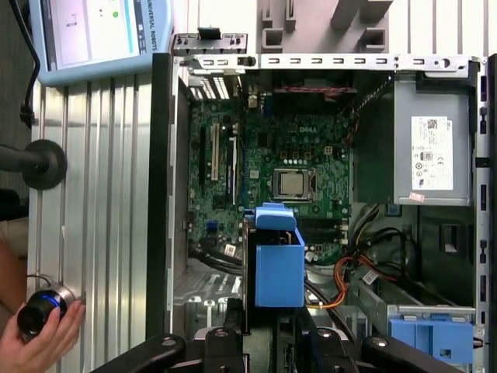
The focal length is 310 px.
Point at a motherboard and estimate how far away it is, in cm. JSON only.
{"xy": [254, 157], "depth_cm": 47.1}
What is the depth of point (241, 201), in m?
0.467
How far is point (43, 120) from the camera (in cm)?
50.5
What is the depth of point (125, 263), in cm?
49.5
